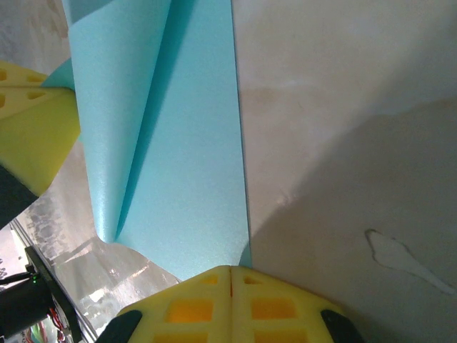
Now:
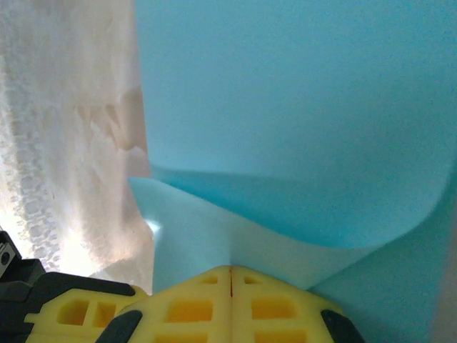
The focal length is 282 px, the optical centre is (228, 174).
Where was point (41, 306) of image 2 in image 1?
out of view
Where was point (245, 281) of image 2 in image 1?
on the gripper
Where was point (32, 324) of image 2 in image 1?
out of view
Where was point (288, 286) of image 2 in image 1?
on the gripper
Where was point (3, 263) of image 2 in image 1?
out of view
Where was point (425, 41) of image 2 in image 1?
out of view
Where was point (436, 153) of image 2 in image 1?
out of view
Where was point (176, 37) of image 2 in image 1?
out of view
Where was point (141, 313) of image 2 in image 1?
on the gripper
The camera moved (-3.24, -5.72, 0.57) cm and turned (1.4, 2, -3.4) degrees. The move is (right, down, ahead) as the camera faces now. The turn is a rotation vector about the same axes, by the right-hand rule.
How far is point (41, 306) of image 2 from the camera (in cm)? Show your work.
In image 1: out of view, so can't triangulate
Depth by eye ≈ 10.8 cm
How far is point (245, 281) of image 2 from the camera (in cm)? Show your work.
In image 1: it moves with the camera, so can't triangulate
Depth by eye ≈ 8.1 cm
